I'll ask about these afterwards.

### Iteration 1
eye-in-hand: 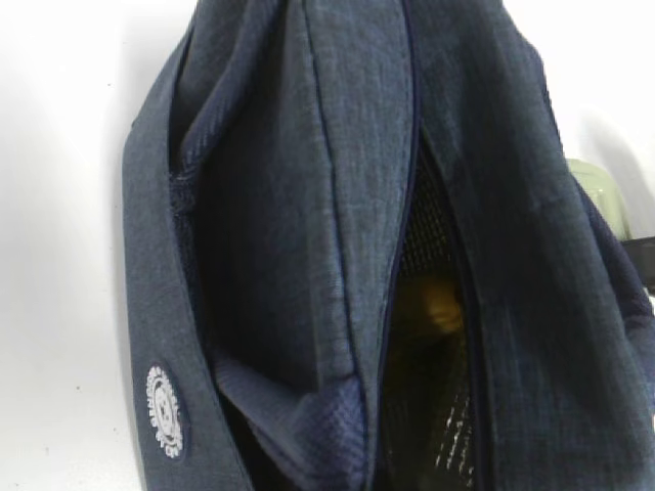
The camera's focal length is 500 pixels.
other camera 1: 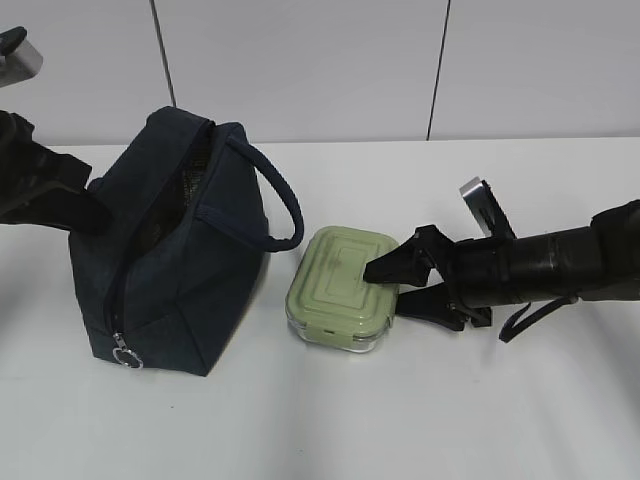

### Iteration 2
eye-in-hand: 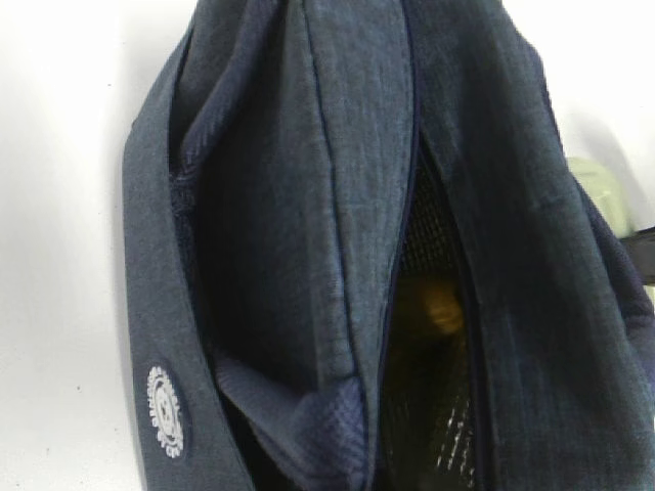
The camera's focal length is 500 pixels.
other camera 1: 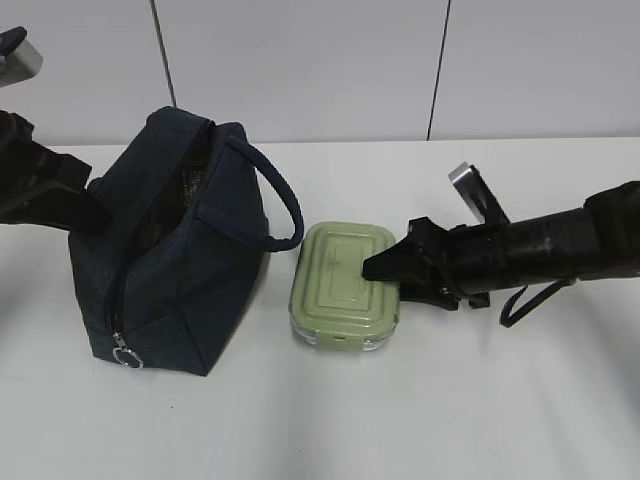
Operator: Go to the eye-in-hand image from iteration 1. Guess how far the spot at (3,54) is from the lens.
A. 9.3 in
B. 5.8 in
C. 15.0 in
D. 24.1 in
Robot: A. 9.3 in
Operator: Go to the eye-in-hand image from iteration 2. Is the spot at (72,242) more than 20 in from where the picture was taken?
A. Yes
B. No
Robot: B. No
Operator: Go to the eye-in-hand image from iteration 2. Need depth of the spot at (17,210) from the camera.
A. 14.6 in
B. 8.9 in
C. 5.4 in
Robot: B. 8.9 in
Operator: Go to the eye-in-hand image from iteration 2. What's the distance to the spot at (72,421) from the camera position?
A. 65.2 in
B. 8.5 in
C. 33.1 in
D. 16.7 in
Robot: B. 8.5 in
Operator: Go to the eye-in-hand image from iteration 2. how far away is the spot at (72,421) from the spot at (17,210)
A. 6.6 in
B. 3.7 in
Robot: B. 3.7 in
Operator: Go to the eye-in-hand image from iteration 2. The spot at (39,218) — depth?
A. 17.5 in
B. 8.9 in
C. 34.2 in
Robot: B. 8.9 in
